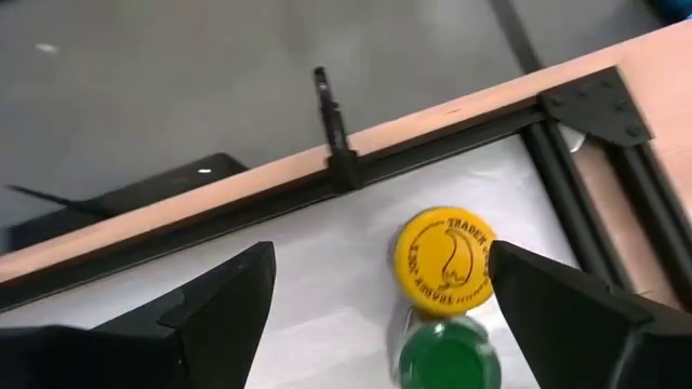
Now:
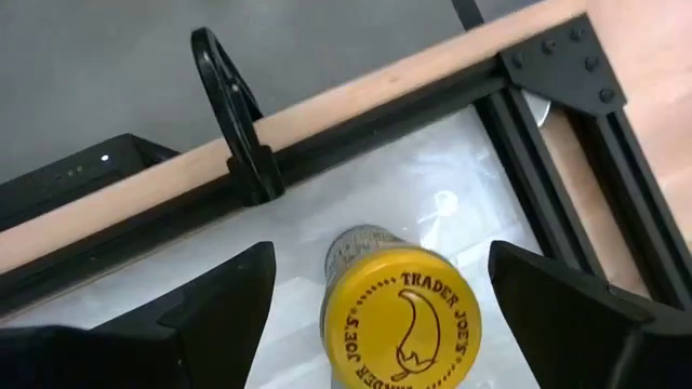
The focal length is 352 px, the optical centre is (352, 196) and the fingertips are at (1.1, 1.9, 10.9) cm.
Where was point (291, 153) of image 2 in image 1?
[369, 159]
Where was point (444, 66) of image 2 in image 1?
[493, 103]
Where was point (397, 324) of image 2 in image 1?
[443, 250]
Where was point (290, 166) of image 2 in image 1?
[368, 168]
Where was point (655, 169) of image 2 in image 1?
[683, 197]
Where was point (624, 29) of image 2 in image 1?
[651, 81]
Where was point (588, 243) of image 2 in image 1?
[618, 258]
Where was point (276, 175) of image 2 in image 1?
[359, 172]
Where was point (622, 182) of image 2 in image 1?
[648, 204]
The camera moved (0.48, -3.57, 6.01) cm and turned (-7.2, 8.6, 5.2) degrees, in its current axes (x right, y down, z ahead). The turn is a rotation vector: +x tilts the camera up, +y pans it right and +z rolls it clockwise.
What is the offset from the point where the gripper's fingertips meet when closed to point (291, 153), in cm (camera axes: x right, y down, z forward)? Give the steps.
In image 1: (369, 159)
Lens distortion: small
Without the rotation = (369, 159) rotated by (7.2, -8.6, -5.2) degrees = (310, 114)
Shift in y = 114 − 153 = -39 px
Pixels from centre = 114 − 196 = -82 px
Depth = (focal length × move down − pixels from centre × move ahead) ÷ shift = (352 × (-3.57) − (-82) × 6.01) ÷ (-39) = (-1256.64 − (-492.82)) ÷ (-39) = -763.82 ÷ (-39) = 19.6 cm
Right of the camera = (x − centre x) × depth ÷ focal length = (291 − 352) × 19.6 ÷ 352 = -3.4 cm
Down from the camera = (y − centre y) × depth ÷ focal length = (153 − 196) × 19.6 ÷ 352 = -2.4 cm
From the fingertips = (right, down, depth) − fingertips = (-3.4, -2.4, 19.6) − (1.1, 1.9, 10.9) = (-4.5, -4.3, 8.7) cm
Between the fingers? no
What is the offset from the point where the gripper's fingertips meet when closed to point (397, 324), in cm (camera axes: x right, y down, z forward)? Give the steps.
In image 1: (443, 250)
Lens distortion: small
Without the rotation = (443, 250) rotated by (7.2, -8.6, -5.2) degrees = (390, 199)
Shift in y = 199 − 324 = -125 px
Pixels from centre = 199 − 196 = 3 px
Depth = (focal length × move down − pixels from centre × move ahead) ÷ shift = (352 × (-3.57) − 3 × 6.01) ÷ (-125) = (-1256.64 − 18.03) ÷ (-125) = -1274.67 ÷ (-125) = 10.2 cm
Right of the camera = (x − centre x) × depth ÷ focal length = (397 − 352) × 10.2 ÷ 352 = 1.3 cm
Down from the camera = (y − centre y) × depth ÷ focal length = (324 − 196) × 10.2 ÷ 352 = 3.7 cm
From the fingertips = (right, down, depth) − fingertips = (1.3, 3.7, 10.2) − (1.1, 1.9, 10.9) = (0.2, 1.8, -0.7) cm
Between the fingers? maybe
